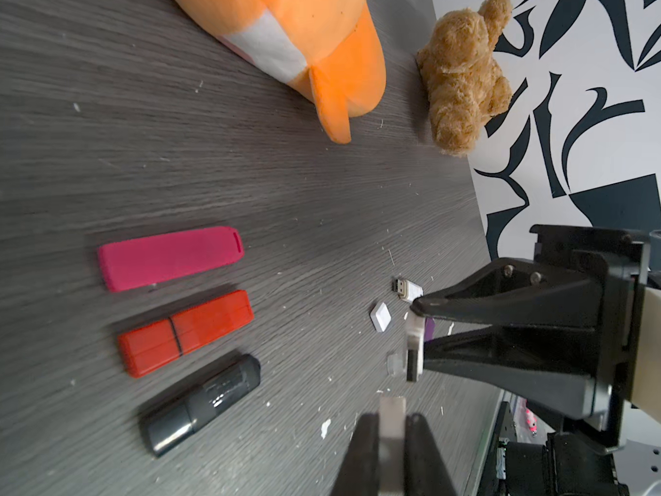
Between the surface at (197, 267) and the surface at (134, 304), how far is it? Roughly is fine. roughly 3 centimeters
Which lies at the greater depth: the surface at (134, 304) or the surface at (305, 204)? I think the surface at (305, 204).
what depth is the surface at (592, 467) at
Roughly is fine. The depth is 33 centimeters.
